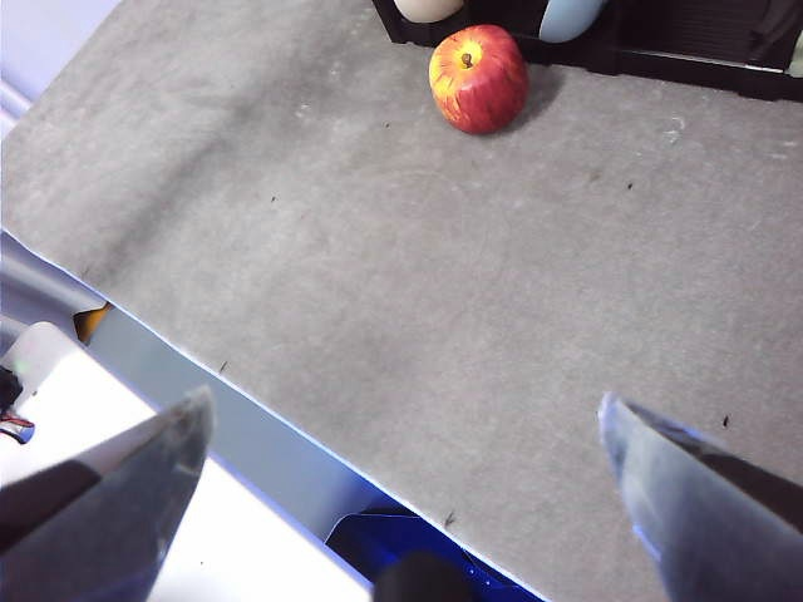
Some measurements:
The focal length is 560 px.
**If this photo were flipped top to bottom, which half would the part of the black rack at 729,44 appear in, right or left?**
Right.

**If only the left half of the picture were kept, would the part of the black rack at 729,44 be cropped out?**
Yes.

